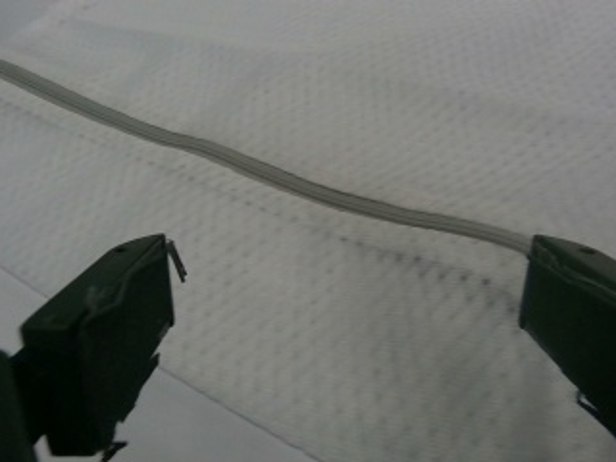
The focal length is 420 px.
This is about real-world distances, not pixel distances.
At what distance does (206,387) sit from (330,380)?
44 mm

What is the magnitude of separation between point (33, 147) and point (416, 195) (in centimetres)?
20.2

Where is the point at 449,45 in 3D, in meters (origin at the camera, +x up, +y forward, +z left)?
(0.096, 0.215, -0.073)

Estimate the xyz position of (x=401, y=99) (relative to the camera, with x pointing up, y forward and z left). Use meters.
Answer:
(0.064, 0.201, -0.045)

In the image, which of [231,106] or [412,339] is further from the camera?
[231,106]

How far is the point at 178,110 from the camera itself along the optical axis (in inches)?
8.80

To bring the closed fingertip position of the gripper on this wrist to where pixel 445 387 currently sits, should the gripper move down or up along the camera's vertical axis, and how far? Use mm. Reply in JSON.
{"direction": "down", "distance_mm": 41}

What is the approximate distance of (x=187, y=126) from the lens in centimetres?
21.7

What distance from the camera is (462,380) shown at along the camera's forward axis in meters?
0.131

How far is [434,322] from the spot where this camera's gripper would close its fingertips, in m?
0.051

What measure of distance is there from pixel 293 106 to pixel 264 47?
58mm

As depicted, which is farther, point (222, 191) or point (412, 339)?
point (222, 191)

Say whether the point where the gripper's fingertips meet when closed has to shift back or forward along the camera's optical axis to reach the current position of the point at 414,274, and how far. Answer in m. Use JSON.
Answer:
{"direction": "forward", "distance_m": 0.040}

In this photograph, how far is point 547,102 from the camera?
0.610 ft

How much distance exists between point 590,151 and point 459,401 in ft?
0.380

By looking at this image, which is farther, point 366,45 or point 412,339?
point 366,45

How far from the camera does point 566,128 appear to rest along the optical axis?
0.580 feet

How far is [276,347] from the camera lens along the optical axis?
0.487ft

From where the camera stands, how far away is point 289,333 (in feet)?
0.492

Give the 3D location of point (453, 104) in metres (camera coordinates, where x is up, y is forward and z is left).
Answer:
(0.058, 0.192, -0.067)

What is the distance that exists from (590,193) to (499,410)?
91mm

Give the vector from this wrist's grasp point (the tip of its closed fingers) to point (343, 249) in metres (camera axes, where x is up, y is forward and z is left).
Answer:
(0.001, 0.051, -0.005)

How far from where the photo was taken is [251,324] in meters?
0.155

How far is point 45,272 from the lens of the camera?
0.183 m

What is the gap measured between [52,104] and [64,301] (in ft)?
0.715
